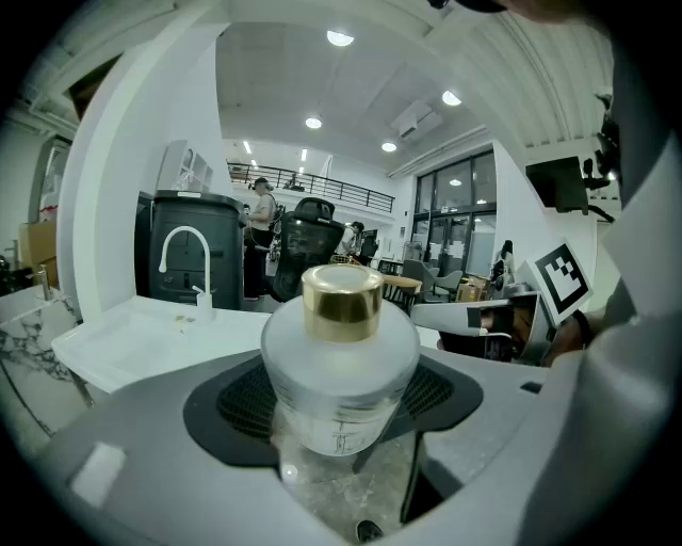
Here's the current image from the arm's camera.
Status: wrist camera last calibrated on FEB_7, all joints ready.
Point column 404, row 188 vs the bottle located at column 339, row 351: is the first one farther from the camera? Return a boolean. true
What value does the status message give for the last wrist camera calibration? The wrist camera was last calibrated on FEB_7.
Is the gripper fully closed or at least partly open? Partly open.
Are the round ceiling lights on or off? They are on.
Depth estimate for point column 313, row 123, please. 4.04 m
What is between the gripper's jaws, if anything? A frosted white bottle with a gold-coloured cap is between the jaws.
